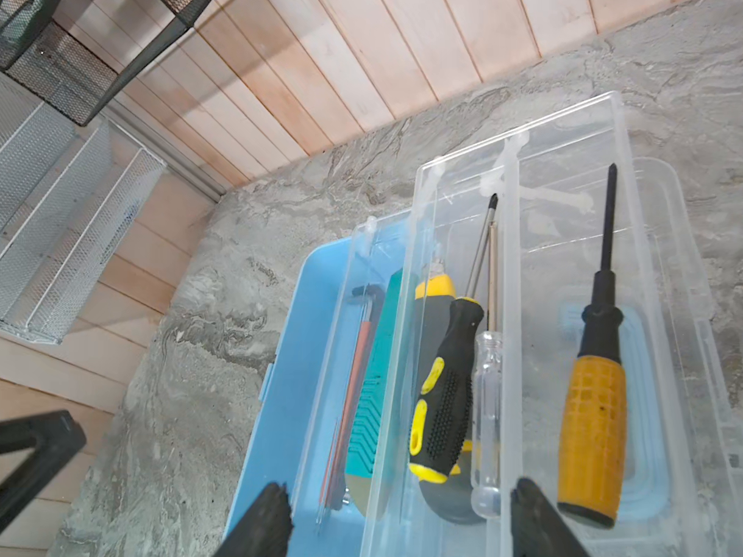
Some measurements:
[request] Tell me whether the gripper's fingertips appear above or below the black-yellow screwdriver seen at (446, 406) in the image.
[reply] below
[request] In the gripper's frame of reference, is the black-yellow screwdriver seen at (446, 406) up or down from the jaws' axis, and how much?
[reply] down by 1.9 inches
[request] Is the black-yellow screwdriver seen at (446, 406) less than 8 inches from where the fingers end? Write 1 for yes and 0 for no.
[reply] 1
